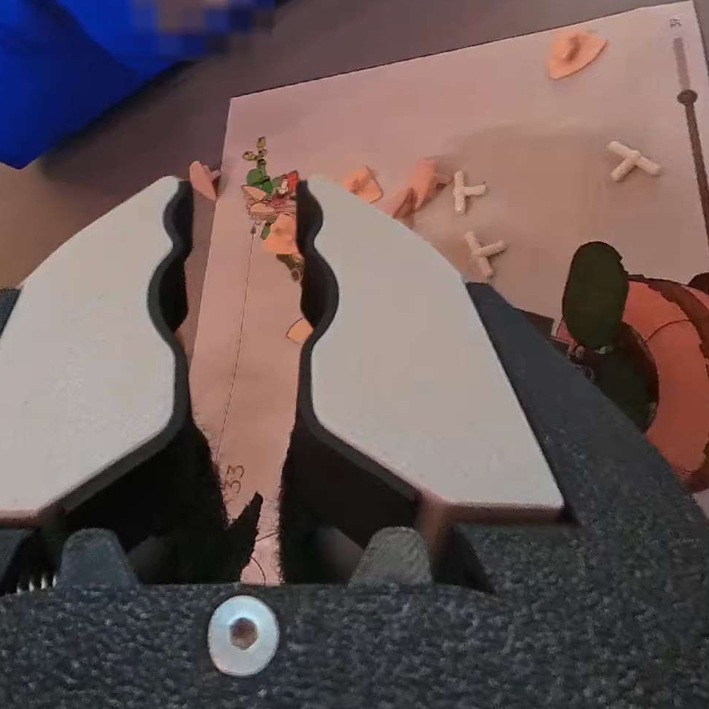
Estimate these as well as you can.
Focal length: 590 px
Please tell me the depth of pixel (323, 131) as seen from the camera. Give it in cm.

23.3

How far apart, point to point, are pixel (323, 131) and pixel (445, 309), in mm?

165

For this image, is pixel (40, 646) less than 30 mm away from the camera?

No.

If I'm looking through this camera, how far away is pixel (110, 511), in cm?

6.9

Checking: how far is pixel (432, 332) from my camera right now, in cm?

9.0

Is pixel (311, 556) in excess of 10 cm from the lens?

Yes.

